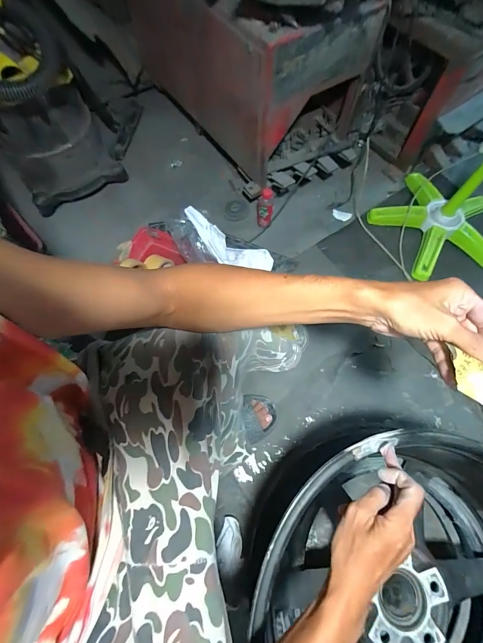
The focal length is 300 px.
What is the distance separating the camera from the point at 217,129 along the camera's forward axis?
101.3 centimetres

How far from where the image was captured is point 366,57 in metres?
0.72

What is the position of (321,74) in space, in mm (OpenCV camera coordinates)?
(204, -621, 711)

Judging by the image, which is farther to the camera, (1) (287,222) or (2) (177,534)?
(1) (287,222)

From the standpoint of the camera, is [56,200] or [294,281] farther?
[56,200]

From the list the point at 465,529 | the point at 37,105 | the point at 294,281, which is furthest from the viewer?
the point at 37,105

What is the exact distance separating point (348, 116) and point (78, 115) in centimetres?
86.3

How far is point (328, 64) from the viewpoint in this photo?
2.276 feet

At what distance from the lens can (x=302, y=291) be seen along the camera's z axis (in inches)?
12.33

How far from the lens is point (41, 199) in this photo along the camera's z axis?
1.09m

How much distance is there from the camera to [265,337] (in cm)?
44.0

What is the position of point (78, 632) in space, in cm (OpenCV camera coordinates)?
(-17.8, 34.6, 36.6)

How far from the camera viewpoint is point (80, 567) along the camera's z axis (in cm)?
33.6

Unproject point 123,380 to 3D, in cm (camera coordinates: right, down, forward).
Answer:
(-15.6, 8.0, 42.3)

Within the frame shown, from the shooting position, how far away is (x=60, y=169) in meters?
1.08

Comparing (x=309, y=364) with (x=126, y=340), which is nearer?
(x=126, y=340)

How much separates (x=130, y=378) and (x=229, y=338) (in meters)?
0.15

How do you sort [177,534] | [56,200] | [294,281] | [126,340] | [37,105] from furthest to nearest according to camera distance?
[56,200] > [37,105] > [126,340] > [177,534] > [294,281]

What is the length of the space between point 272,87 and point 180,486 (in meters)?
0.84

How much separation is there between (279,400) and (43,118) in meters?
0.99

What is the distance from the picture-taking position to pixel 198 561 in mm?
348

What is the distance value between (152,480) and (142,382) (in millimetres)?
118

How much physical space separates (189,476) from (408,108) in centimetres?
139.2
